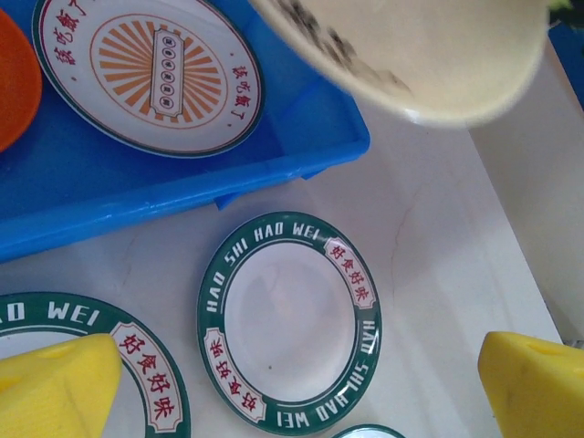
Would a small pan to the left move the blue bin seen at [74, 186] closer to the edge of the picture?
No
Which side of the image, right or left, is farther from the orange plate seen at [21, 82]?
Right
